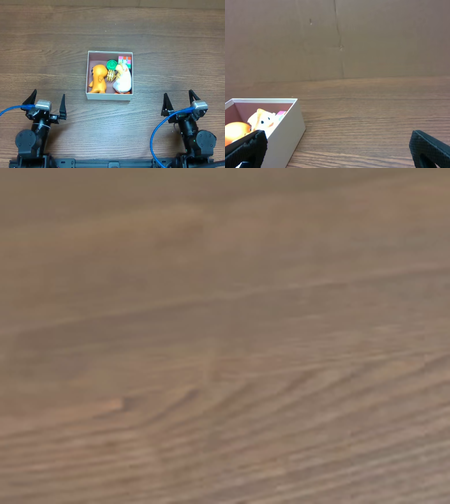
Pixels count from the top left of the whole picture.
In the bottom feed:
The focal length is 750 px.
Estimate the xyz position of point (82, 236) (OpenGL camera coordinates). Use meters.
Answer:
(-0.107, 0.078, -0.598)

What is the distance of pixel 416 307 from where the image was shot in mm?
438

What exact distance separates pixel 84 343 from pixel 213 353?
0.270ft

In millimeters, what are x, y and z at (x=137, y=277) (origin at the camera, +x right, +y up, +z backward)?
(-57, 41, -526)

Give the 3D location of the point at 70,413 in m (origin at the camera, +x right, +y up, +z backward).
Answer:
(-0.078, -0.039, -0.415)

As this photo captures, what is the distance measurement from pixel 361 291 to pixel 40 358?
194 millimetres

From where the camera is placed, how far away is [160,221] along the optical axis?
596mm

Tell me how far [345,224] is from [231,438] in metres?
0.229

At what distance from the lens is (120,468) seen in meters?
0.373

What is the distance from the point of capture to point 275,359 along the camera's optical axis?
422 mm

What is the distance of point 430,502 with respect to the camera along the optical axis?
12.48 inches

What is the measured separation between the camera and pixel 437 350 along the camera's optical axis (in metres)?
0.400

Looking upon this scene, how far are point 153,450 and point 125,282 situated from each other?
17.5 centimetres

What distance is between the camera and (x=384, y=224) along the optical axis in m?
0.532

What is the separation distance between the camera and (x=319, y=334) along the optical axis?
1.421 feet

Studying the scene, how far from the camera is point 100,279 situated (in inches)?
21.06

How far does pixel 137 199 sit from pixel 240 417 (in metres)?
0.292
